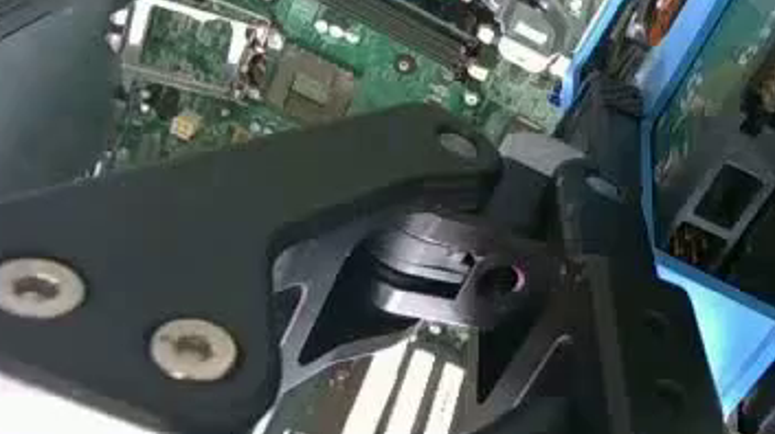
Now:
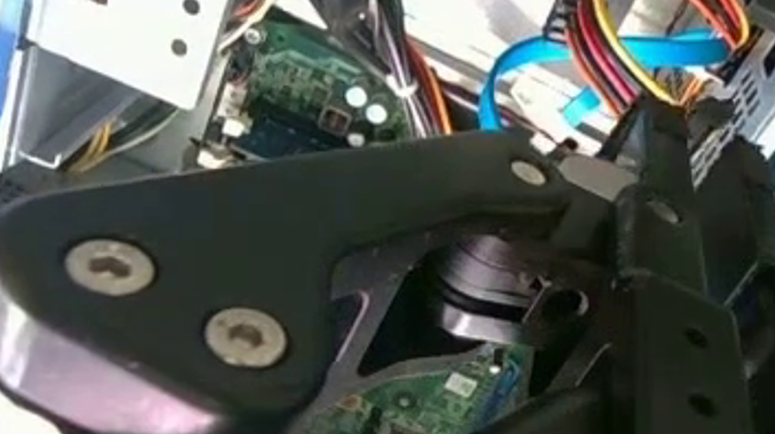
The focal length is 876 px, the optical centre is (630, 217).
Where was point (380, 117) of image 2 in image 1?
out of view
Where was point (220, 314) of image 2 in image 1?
on the gripper
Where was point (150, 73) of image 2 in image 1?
out of view
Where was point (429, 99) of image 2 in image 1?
out of view
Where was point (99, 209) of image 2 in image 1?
on the gripper
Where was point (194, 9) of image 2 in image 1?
out of view
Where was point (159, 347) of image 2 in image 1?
on the gripper
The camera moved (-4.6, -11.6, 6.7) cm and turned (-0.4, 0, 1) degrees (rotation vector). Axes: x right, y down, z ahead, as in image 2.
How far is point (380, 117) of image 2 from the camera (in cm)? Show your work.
In image 1: out of view, so can't triangulate
Depth by eye ≈ 33.4 cm
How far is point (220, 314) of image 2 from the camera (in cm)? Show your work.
In image 1: it moves with the camera, so can't triangulate
Depth by eye ≈ 6.9 cm
